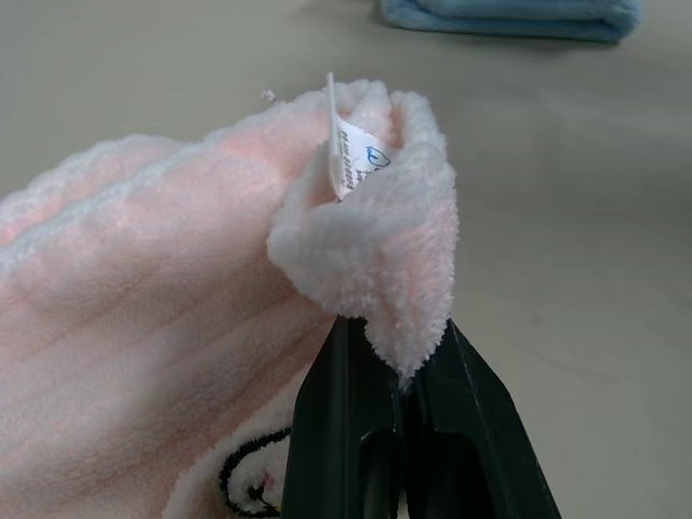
Prompt: Is point <56, 479> less than 20 centimeters from the camera? Write 1 for yes and 0 for no.
Response: 1

Prompt: Is point <130, 440> less than 4 centimeters from the camera? Write 1 for yes and 0 for no.
Response: 0

Prompt: Is point <296, 340> less than 5 centimeters from the camera? Write 1 for yes and 0 for no.
Response: 0

Prompt: Is point <82, 258> less than 19 centimeters from the camera? Write 1 for yes and 0 for no.
Response: 1

Prompt: Is point <85, 173> less than 4.9 centimeters from the camera? Write 1 for yes and 0 for no.
Response: 0

Prompt: Is point <644, 504> less than 7 centimeters from the camera? Write 1 for yes and 0 for no.
Response: 0

Prompt: How long would a straight line from point <130, 440> to point <644, 504> be? Report lengths in centimeters. Leave out the unit.
Response: 13.2

Prompt: depth from camera for point <173, 238>
Report lengths in centimeters. Leave out the unit.
Response: 9.7

